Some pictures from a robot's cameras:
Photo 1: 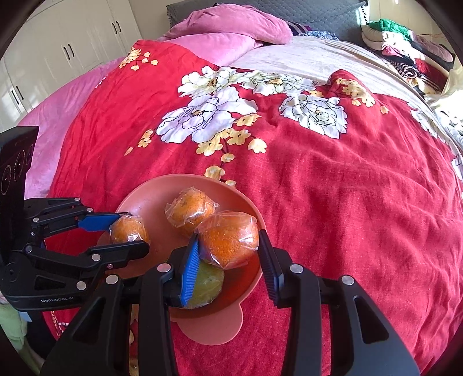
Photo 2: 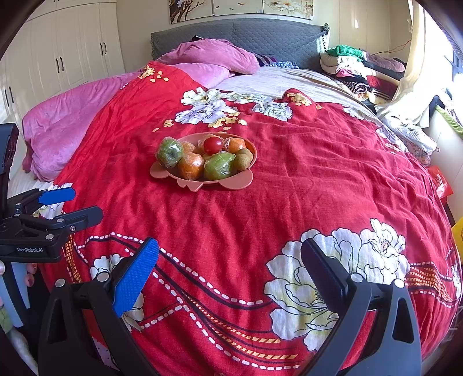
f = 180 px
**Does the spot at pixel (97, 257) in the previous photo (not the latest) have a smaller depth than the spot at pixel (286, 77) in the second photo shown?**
yes

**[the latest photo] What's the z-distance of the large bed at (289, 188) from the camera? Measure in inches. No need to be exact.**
8 inches

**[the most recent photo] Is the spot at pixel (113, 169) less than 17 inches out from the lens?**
yes

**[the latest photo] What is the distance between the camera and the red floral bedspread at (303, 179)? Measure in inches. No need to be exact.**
9 inches

